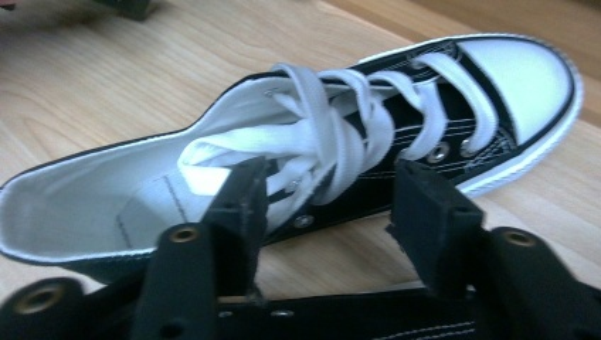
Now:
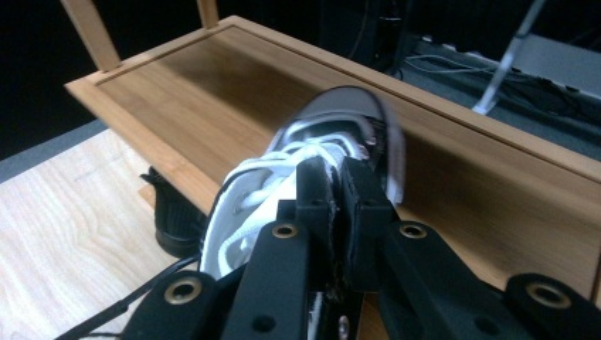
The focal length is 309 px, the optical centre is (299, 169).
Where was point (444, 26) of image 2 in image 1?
out of view
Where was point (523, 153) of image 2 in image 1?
out of view
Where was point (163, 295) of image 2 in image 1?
on the gripper
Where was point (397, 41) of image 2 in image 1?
out of view
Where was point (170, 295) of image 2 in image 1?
on the gripper
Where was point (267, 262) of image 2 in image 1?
on the gripper
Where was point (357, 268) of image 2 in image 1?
on the gripper
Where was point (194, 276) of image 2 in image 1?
on the gripper
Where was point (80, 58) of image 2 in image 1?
out of view
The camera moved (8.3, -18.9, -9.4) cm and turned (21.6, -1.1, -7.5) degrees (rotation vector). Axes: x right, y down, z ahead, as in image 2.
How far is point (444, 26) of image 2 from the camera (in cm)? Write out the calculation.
Same point in image 1: out of view, so can't triangulate
Depth ≈ 175.8 cm
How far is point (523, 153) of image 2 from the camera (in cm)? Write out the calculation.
Same point in image 1: out of view, so can't triangulate
Depth ≈ 25.0 cm
